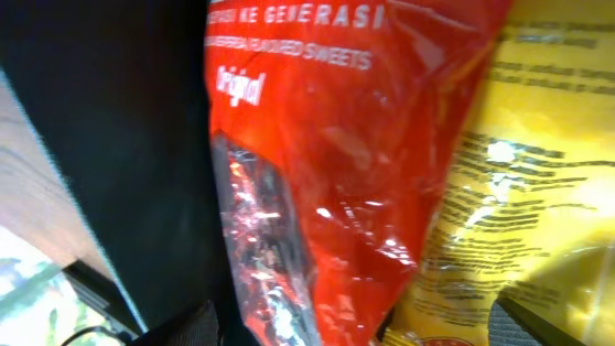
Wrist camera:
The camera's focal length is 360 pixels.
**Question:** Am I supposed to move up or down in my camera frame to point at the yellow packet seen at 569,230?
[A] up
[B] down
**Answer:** [A]

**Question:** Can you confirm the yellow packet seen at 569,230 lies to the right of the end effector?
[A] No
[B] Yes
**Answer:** [B]

